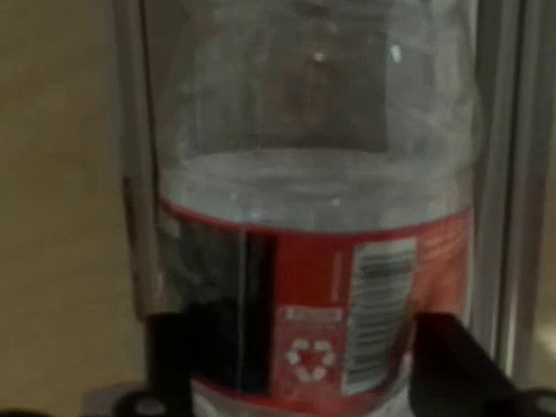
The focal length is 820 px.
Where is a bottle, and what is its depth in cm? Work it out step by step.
Location: (318, 128)
Opposite edges: (159, 210), (470, 210)
Size in the image = 470 - 159 = 311 px
Actual size ≈ 5.8 cm
Depth = focal length * actual size / size in the image = 820 * 5.8 / 311 = 15.3 cm
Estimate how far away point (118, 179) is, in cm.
22.5
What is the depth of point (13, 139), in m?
0.228
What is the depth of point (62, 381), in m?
0.253
